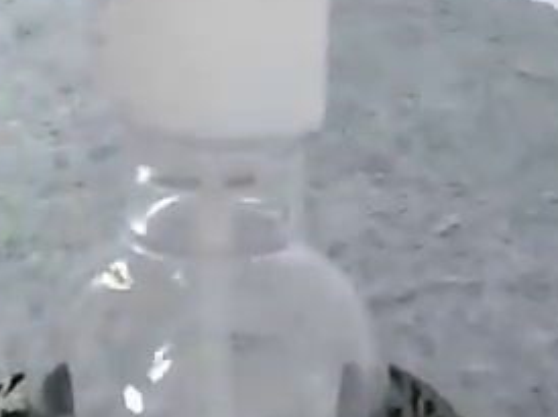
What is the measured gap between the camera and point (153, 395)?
0.343ft

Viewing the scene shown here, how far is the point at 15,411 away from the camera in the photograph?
4.35 inches

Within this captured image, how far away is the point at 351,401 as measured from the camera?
10.8 centimetres

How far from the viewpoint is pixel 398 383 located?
0.119 meters

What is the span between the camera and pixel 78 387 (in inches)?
4.25
